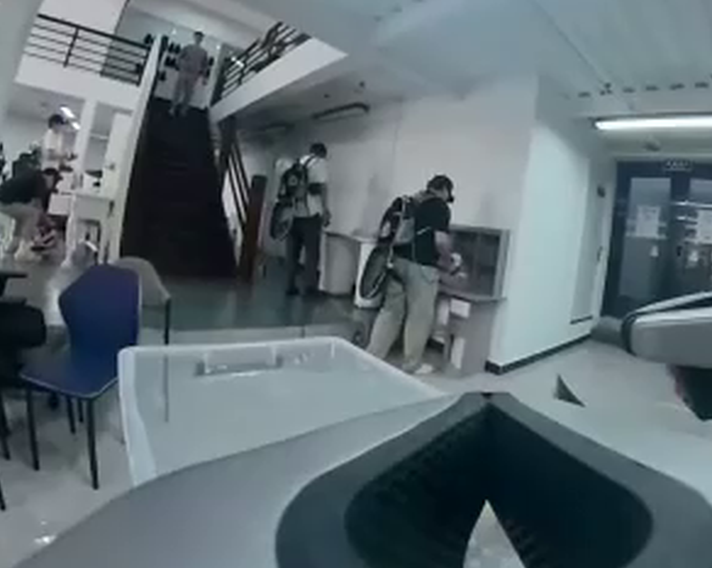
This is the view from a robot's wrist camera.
**Camera-to-point at (403,171) range in centimeters?**
403 cm

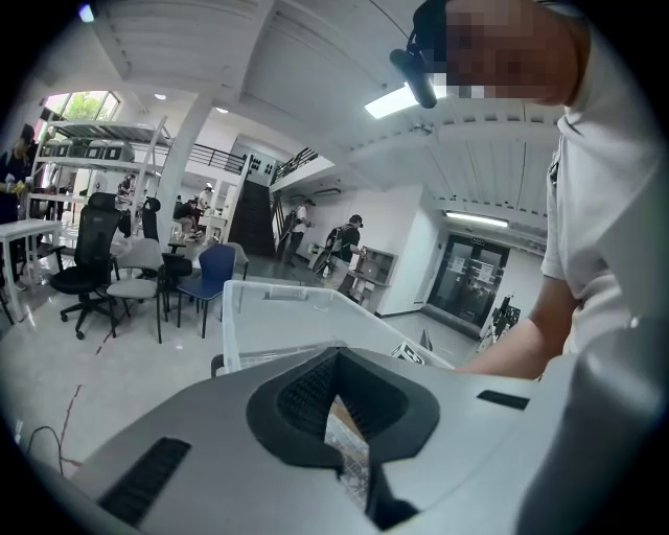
**Camera-to-point at (428,266) range in centimeters?**
376 cm

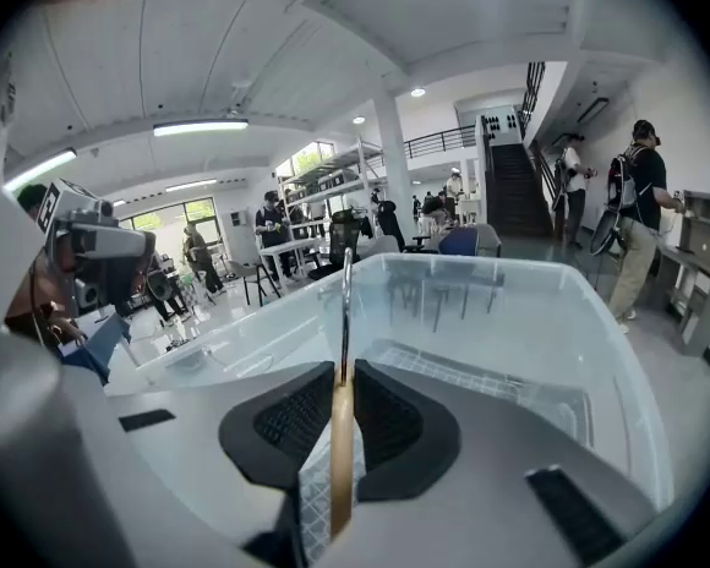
**Camera-to-point at (353,300) range in centimeters?**
41 cm

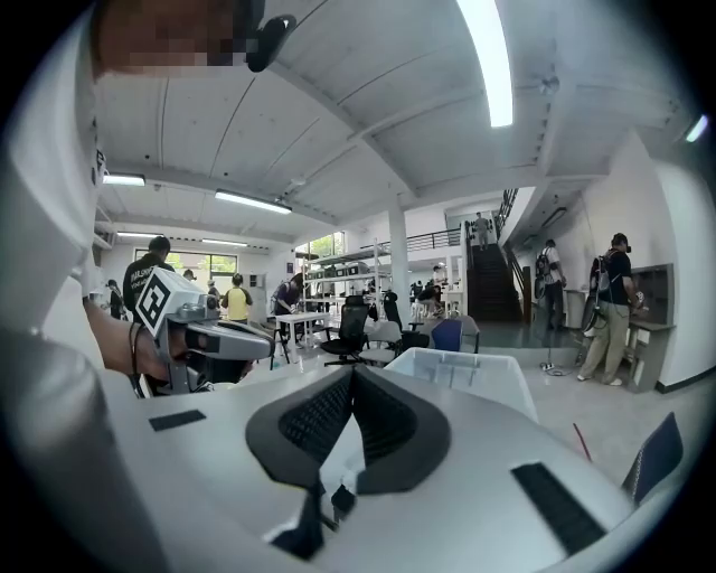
**Camera-to-point at (449,171) range in centimeters?**
205 cm

